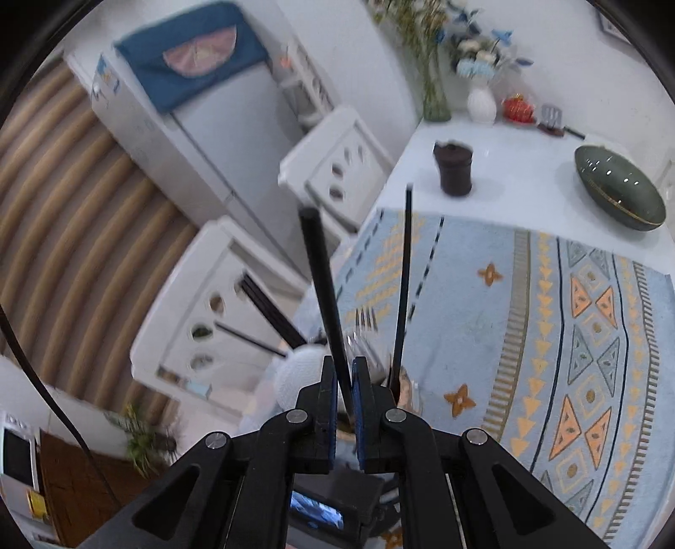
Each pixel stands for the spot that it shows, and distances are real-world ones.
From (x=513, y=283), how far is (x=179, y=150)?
0.951 metres

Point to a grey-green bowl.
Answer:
(620, 194)

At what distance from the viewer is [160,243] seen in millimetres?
1184

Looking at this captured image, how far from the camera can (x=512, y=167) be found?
46.2 centimetres

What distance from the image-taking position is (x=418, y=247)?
0.442 m

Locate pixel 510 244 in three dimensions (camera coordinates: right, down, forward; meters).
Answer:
(0.297, -0.095, 0.373)

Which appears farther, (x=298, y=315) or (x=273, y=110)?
(x=273, y=110)

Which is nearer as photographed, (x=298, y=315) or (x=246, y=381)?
(x=298, y=315)

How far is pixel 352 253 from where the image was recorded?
489 millimetres

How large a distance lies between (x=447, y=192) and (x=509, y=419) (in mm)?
439

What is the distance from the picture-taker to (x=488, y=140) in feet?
1.781

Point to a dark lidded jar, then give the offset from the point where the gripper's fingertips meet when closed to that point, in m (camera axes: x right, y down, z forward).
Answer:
[453,169], offset (0.215, -0.282, 0.283)

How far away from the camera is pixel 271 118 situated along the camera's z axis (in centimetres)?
85.3

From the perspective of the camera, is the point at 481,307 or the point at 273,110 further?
the point at 273,110

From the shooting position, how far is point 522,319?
300 millimetres

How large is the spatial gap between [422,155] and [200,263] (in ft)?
1.976

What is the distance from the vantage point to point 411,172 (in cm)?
56.9

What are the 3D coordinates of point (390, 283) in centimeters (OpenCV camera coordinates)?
(8.4, -2.6, 41.9)

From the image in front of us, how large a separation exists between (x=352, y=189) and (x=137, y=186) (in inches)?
47.58

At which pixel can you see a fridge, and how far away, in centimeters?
(190,126), 61.3 centimeters
